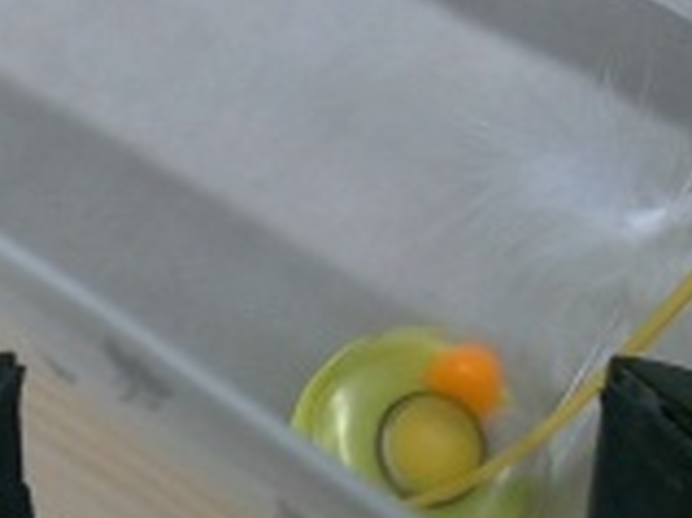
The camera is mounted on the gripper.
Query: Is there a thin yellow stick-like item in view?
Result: Yes, there is.
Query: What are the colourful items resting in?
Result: They are inside a pale grey bin.
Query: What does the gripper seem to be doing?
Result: Reaching in to pick something up
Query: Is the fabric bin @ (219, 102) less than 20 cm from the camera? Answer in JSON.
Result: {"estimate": false}
